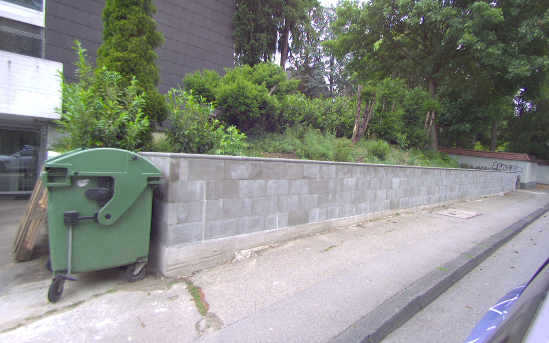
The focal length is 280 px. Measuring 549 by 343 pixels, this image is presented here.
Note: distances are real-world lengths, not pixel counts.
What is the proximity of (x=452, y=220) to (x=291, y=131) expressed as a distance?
4450 millimetres

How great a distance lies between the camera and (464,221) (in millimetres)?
6791

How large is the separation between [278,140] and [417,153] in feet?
26.5

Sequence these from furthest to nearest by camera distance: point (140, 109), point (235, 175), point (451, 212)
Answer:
point (451, 212) > point (140, 109) > point (235, 175)

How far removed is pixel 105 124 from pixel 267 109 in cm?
351

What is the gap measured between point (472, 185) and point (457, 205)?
8.57 ft

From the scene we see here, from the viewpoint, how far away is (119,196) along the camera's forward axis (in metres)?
2.85

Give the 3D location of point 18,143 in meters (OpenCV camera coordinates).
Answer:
(-7.74, -0.74, 8.72)

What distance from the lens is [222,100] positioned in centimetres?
649

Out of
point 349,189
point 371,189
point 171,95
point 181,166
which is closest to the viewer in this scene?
point 181,166

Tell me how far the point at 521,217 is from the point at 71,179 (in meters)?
10.0

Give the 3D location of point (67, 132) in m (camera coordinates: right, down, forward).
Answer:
(-2.84, -0.48, 3.97)

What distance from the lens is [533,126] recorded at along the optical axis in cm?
2089

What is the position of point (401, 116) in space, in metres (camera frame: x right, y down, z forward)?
(6.36, -2.40, 13.79)

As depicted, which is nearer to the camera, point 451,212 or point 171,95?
point 171,95

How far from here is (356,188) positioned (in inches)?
230

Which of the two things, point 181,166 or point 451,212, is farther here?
point 451,212

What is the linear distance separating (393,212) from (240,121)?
171 inches

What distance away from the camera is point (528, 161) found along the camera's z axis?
18667 mm

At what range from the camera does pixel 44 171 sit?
8.39 ft

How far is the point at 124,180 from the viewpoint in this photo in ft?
9.45

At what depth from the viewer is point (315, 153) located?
6.87 meters

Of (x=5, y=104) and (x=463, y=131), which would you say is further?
(x=463, y=131)
